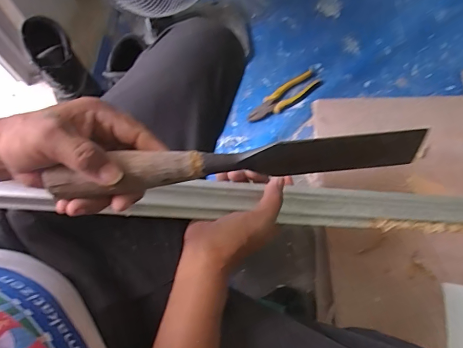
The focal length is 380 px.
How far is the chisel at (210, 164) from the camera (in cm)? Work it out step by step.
Edges: (43, 181), (422, 141)
Physical size ≈ 32.4 cm
Size in the image = sqrt((422 - 43)^2 + (181 - 141)^2) = 381 px
Depth = focal length * physical size / size in the image = 380 * 32.4 / 381 = 32.3 cm
